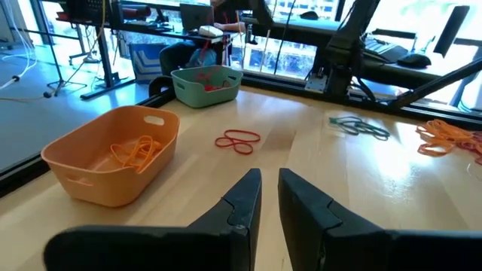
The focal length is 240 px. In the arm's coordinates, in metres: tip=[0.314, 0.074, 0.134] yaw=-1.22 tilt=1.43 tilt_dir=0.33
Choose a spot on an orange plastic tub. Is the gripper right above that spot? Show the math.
Orange plastic tub: at (106, 184)
Spot straight below the gripper: below the image
Error right in the image ≈ -0.137 m
Error up in the image ≈ 0.105 m
Image right, in the arm's axes = (cos(yaw), sin(yaw)) = (cos(-1.22), sin(-1.22)) = (0.344, -0.939)
Image up, in the arm's axes = (-sin(yaw), cos(yaw)) = (0.939, 0.344)
Move = error right × image right + error up × image up = -0.137 × (0.344, -0.939) + 0.105 × (0.939, 0.344) = (0.051, 0.165) m
Goal = tip + move = (0.314, 0.074) + (0.051, 0.165) = (0.365, 0.239) m
Length of the move = √(0.051² + 0.165²) = 0.173 m
Lined up (within 0.02 m)? 0.173 ≥ 0.02, so no
